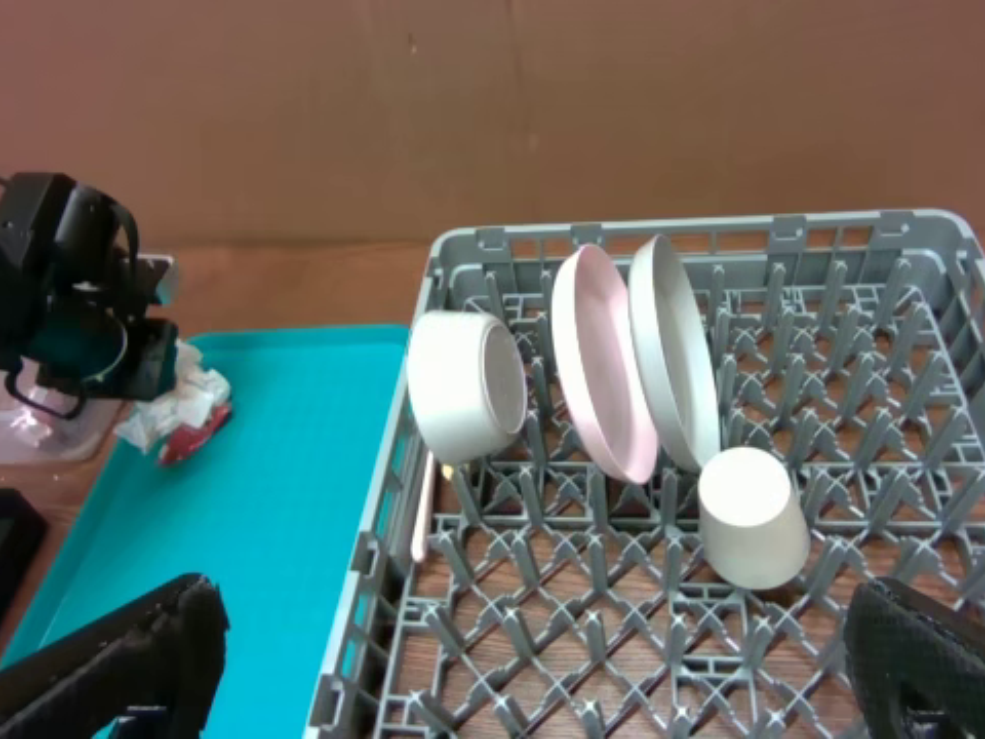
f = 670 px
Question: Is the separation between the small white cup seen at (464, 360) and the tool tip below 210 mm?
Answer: No.

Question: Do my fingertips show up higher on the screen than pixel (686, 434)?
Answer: No.

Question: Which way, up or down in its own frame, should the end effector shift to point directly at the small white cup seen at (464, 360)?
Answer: Down.

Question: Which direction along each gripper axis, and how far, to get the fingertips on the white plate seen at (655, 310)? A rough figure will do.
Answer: 77 mm to the right, 76 mm down and 337 mm forward.

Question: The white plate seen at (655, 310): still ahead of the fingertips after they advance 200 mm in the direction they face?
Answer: Yes.

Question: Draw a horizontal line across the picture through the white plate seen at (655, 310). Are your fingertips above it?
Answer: No.

